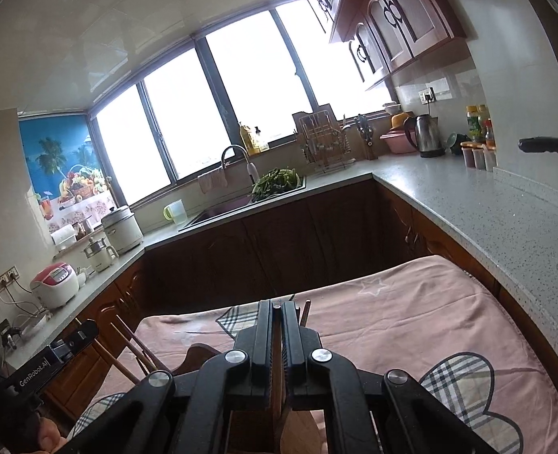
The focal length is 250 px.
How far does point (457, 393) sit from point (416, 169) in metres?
0.958

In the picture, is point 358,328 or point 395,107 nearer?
point 358,328

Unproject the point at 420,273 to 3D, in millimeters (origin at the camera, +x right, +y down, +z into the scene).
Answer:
(278, 88, 424)

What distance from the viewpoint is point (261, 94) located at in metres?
1.775

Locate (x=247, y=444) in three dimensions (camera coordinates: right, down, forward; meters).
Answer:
(-0.025, 0.178, 0.146)

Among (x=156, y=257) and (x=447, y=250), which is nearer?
(x=447, y=250)

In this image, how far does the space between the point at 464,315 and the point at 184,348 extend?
1.755 feet

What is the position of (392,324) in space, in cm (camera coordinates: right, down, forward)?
(18.4, 15.4, 34.8)

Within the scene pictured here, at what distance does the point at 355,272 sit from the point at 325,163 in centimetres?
69.8

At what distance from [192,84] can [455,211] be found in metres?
2.102

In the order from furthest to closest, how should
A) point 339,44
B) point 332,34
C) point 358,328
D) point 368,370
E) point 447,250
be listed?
point 339,44, point 332,34, point 447,250, point 358,328, point 368,370

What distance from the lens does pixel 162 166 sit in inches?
80.58

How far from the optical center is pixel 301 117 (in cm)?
144.6

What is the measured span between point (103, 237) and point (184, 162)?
0.957 metres

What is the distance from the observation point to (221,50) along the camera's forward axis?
166.3 cm

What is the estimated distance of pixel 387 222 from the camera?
1.093 m

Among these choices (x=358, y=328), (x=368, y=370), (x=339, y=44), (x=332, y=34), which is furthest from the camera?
(x=339, y=44)

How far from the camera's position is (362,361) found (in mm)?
306

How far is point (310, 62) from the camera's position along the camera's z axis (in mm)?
1648

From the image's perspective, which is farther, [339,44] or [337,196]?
[339,44]

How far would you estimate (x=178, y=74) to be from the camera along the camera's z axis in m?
1.759

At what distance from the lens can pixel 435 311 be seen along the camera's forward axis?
1.068 ft

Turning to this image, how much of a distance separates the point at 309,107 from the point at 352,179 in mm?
920
